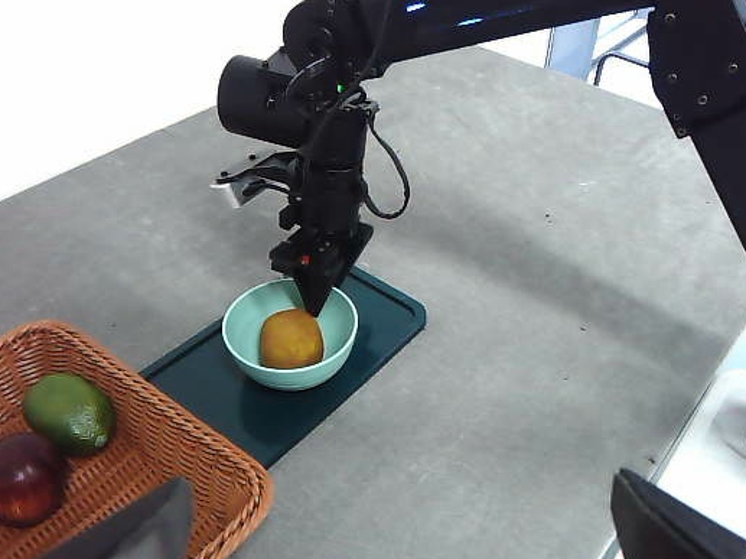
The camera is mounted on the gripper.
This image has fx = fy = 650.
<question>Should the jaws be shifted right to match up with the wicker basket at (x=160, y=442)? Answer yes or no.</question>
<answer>No</answer>
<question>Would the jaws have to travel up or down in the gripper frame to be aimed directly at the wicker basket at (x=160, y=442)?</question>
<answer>down</answer>
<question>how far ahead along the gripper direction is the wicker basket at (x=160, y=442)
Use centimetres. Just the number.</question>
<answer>35.4</answer>
